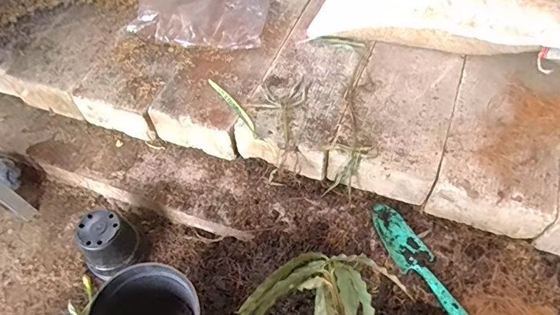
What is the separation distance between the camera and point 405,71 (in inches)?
36.60

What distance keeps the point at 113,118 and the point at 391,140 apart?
631 millimetres

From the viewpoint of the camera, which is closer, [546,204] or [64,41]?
[546,204]

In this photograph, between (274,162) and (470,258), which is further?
(274,162)

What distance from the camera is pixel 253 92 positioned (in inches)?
35.88

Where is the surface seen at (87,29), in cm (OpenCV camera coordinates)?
(-51.1, -33.5, 109.6)

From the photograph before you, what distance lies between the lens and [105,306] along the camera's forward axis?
65.0 centimetres

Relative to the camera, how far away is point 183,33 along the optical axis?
1.015 m

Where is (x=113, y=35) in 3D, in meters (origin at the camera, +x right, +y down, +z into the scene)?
(-0.439, -0.318, 1.090)

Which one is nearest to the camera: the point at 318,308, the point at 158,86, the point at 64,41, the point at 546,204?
the point at 318,308

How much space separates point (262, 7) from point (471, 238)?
765mm

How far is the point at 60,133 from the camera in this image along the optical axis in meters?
1.008

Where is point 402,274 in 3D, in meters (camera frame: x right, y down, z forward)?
(0.226, 0.217, 0.733)

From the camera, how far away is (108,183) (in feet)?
2.998

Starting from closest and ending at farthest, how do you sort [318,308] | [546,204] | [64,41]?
[318,308]
[546,204]
[64,41]

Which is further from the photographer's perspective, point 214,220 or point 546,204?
point 214,220

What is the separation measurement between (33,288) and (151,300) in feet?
1.049

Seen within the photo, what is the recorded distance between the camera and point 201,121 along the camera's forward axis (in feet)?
2.855

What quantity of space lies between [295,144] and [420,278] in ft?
1.128

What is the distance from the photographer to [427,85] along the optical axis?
35.21 inches

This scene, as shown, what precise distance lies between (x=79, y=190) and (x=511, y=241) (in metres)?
0.951

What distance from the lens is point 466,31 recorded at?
2.745 feet

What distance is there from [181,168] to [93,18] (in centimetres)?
53.7
